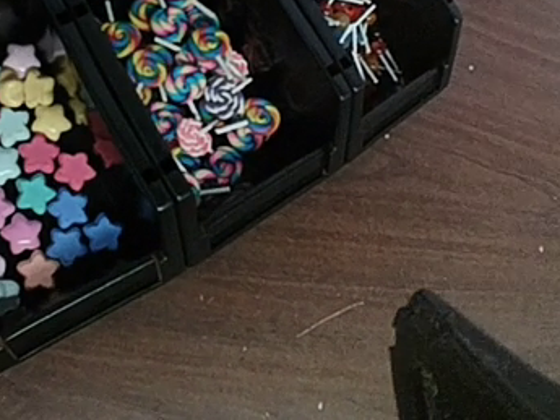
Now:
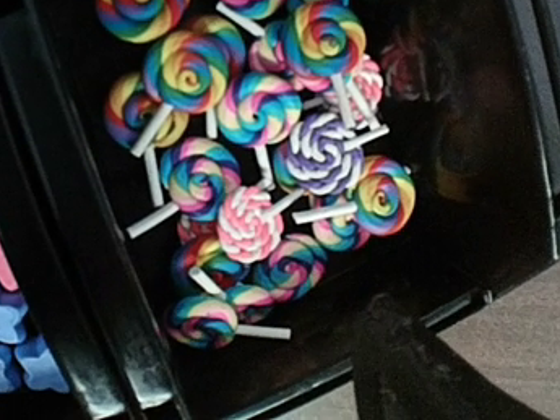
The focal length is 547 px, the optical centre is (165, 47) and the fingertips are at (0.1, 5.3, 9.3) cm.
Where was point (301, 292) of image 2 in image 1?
[233, 179]
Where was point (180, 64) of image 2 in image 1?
[143, 63]
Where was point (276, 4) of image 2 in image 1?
[183, 33]
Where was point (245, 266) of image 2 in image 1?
[197, 160]
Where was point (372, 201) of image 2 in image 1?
[255, 117]
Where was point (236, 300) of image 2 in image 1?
[197, 176]
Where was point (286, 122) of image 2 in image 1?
[200, 87]
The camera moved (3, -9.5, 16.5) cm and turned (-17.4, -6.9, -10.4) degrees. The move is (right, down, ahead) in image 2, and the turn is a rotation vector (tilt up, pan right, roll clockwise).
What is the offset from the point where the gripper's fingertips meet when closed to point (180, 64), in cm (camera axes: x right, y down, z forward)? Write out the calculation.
In image 1: (143, 63)
Lens distortion: small
With the camera's turn undone = (143, 63) rotated by (17.4, 6.9, 10.4) degrees = (223, -105)
Disparity in y = -105 - 64 = -169 px
Pixels from centre = -105 - 47 = -152 px
Depth = (focal length * move down - pixels from centre * move ahead) / disparity = (547 * (-9.5) - (-152) * 16.5) / (-169) = (-5196.5 - (-2508)) / (-169) = -2688.5 / (-169) = 15.9 cm
Right of the camera = (x - centre x) * depth / focal length = (180 - 165) * 15.9 / 547 = 0.4 cm
Down from the camera = (y - centre y) * depth / focal length = (64 - 47) * 15.9 / 547 = 0.5 cm
Offset = (right, down, depth) - fingertips = (0.4, 0.5, 15.9) - (0.1, 5.3, 9.3) = (0.3, -4.8, 6.6) cm
Would the fingertips close on that exact spot? no
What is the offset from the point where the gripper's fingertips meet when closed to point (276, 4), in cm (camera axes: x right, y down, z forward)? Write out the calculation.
In image 1: (183, 33)
Lens distortion: small
With the camera's turn undone = (183, 33) rotated by (17.4, 6.9, 10.4) degrees = (271, -130)
Disparity in y = -130 - 4 = -134 px
Pixels from centre = -130 - 47 = -177 px
Depth = (focal length * move down - pixels from centre * move ahead) / disparity = (547 * (-9.5) - (-177) * 16.5) / (-134) = (-5196.5 - (-2920.5)) / (-134) = -2276 / (-134) = 17.0 cm
Right of the camera = (x - centre x) * depth / focal length = (276 - 165) * 17.0 / 547 = 3.4 cm
Down from the camera = (y - centre y) * depth / focal length = (4 - 47) * 17.0 / 547 = -1.3 cm
Offset = (right, down, depth) - fingertips = (3.4, -1.3, 17.0) - (0.1, 5.3, 9.3) = (3.3, -6.6, 7.7) cm
Would the fingertips close on that exact spot? no
